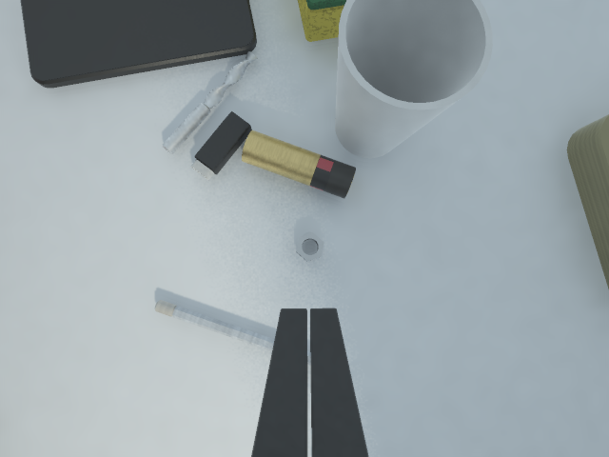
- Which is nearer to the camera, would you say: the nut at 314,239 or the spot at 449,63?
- The spot at 449,63
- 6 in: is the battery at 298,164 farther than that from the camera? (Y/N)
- Y
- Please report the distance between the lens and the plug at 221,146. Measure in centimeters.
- Around 24.2 cm
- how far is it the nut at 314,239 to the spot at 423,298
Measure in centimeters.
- Around 8.1 cm
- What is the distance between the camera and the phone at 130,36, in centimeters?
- Around 25.1 cm
